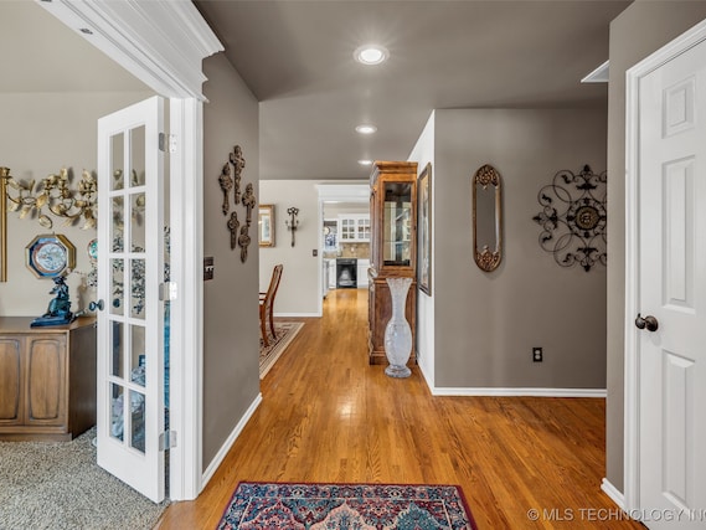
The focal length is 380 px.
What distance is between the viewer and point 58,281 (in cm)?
260

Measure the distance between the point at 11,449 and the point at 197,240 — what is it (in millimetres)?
1883

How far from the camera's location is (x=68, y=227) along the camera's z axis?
2836mm

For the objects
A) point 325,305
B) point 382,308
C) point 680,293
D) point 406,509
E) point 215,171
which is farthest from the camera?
point 325,305

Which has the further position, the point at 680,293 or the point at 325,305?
the point at 325,305

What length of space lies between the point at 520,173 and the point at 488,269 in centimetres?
85

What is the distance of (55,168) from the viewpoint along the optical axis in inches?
112

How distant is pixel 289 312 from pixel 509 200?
14.9ft

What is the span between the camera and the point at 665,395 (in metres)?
1.53

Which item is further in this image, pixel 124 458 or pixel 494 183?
pixel 494 183

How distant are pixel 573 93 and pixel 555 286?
1.49 metres

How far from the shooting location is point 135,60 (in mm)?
1493

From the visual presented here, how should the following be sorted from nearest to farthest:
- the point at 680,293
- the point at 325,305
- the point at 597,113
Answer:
1. the point at 680,293
2. the point at 597,113
3. the point at 325,305

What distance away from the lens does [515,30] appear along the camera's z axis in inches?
78.7

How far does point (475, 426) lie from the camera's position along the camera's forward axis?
260 centimetres

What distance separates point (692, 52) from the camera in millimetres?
1394

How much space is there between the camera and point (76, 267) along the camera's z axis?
283 cm

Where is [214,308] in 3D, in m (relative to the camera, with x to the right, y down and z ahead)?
(-0.78, 0.24, 2.11)

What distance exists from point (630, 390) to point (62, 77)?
3.80 m

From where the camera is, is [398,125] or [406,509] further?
[398,125]

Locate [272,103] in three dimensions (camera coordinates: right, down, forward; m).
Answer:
(-0.64, -1.27, 2.98)

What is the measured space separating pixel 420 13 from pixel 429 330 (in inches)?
95.4

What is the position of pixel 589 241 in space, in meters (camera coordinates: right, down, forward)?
(1.96, -0.19, 3.10)
